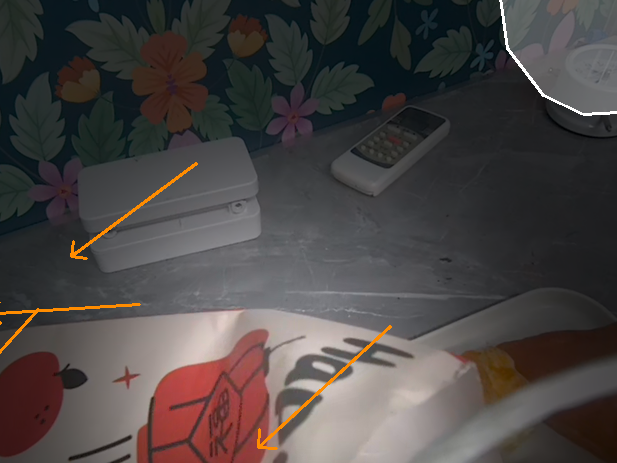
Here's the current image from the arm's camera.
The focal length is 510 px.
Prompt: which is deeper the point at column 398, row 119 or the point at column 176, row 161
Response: the point at column 398, row 119

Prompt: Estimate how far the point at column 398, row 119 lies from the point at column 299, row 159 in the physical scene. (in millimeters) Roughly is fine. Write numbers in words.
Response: one hundred six millimetres

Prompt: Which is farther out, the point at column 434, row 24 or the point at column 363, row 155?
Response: the point at column 434, row 24

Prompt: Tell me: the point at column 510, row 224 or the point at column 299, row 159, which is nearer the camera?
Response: the point at column 510, row 224

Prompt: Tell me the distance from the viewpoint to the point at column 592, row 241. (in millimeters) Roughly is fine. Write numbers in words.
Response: four hundred thirty-five millimetres

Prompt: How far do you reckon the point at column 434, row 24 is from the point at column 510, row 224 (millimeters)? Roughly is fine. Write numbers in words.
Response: two hundred sixty-one millimetres

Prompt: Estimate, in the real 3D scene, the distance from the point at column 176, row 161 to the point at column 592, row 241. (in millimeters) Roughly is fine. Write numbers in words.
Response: three hundred forty-four millimetres

